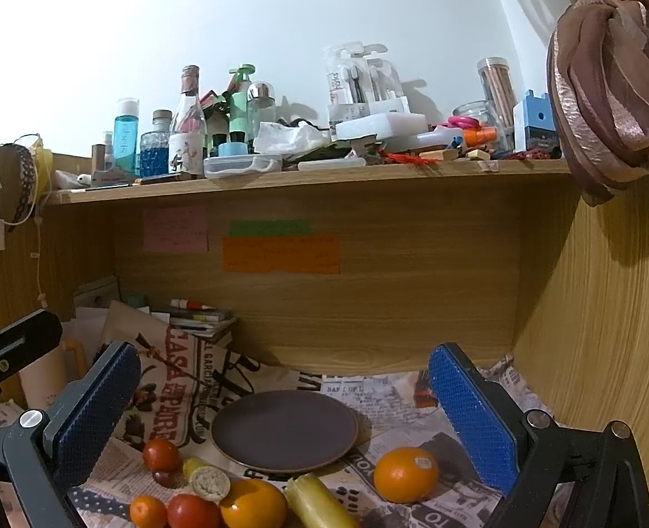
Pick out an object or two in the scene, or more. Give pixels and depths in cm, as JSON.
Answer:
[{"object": "orange", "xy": [406, 474], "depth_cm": 28.4}, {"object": "small mandarin", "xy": [148, 513], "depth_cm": 21.7}, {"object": "dark empty plate", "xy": [286, 430], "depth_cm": 42.7}]

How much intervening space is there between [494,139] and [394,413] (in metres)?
0.410

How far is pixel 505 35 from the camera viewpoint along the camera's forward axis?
0.474 m

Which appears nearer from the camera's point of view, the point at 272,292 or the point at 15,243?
the point at 15,243

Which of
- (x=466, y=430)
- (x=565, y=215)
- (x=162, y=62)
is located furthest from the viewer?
(x=162, y=62)

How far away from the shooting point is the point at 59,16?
585 mm

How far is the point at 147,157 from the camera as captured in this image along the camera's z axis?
40.7 centimetres

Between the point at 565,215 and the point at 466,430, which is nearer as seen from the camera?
the point at 466,430

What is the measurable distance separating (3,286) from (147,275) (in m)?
0.305

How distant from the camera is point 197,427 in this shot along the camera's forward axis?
42.6 centimetres

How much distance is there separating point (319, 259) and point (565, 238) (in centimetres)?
38.3

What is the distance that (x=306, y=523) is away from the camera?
23.6 centimetres

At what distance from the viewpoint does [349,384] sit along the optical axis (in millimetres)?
575

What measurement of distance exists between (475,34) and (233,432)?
76.5cm

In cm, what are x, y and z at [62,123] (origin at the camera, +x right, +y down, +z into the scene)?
(-65.0, -35.4, 62.4)

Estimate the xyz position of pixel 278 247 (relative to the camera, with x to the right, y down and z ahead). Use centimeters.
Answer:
(-7.8, -2.7, 57.9)

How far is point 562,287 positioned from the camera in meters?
0.368

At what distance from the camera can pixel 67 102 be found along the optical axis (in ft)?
2.018
